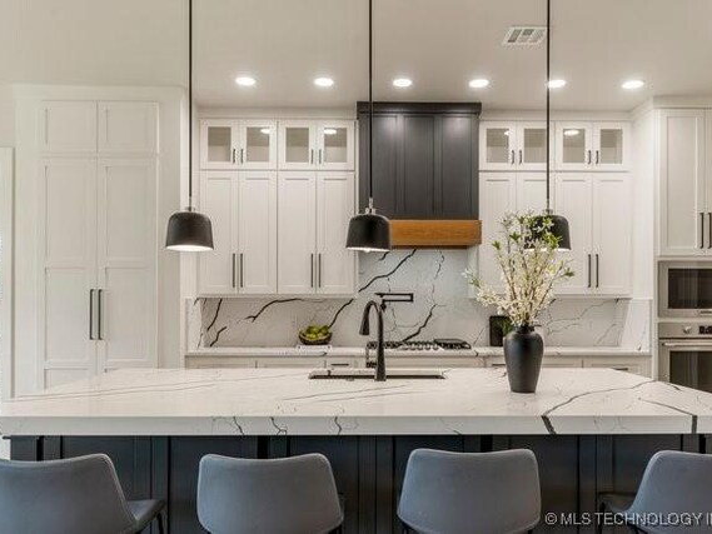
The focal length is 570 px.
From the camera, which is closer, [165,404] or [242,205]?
[165,404]

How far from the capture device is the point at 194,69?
3.78 meters

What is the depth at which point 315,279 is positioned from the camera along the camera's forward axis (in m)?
4.48

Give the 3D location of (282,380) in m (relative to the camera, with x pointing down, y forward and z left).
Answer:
(0.52, 2.61, 0.34)

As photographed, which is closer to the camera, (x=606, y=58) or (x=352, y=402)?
(x=352, y=402)

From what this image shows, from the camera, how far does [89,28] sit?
3208mm

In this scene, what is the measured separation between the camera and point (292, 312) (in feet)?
15.8

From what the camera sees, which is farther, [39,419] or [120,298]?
[120,298]

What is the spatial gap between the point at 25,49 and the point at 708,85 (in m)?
4.49

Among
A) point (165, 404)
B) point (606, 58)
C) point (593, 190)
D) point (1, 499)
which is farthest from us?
point (593, 190)

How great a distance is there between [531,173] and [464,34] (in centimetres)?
158

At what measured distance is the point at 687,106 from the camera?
13.7 feet

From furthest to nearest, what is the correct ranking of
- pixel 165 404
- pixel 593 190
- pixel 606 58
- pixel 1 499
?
pixel 593 190 → pixel 606 58 → pixel 165 404 → pixel 1 499

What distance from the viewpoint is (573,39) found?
3.26 m

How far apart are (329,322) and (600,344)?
228 centimetres

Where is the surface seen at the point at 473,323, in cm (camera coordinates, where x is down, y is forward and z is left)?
(48, 480, -99)

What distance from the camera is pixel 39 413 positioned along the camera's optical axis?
193 cm

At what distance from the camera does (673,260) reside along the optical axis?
4174 mm

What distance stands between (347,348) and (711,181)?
3.02 m

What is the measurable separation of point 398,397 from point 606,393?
85cm

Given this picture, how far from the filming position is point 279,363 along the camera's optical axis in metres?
4.26

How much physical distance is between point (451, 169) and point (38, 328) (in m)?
3.22

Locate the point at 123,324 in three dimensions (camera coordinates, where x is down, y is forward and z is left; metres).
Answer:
(0.41, 4.10, 1.65)
